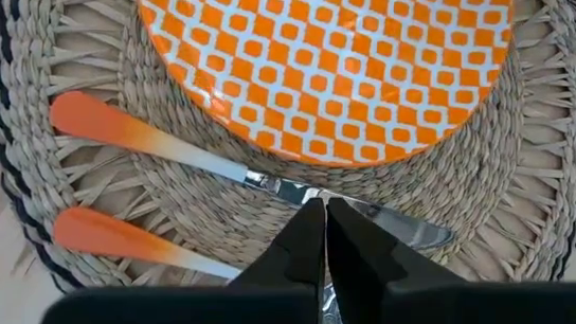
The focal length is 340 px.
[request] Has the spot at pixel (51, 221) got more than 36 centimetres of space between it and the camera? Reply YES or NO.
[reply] NO.
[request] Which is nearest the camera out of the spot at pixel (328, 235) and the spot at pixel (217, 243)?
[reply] spot at pixel (328, 235)
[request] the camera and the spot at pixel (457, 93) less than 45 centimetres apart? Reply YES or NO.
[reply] YES.
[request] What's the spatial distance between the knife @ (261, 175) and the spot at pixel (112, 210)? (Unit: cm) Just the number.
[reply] 7.9
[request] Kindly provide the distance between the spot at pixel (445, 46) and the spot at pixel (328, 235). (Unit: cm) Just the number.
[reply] 16.1
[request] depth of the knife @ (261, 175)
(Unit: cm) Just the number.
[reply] 19.0
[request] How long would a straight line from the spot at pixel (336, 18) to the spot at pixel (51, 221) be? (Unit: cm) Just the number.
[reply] 18.6
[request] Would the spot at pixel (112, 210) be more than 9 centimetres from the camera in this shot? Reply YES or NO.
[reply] YES.
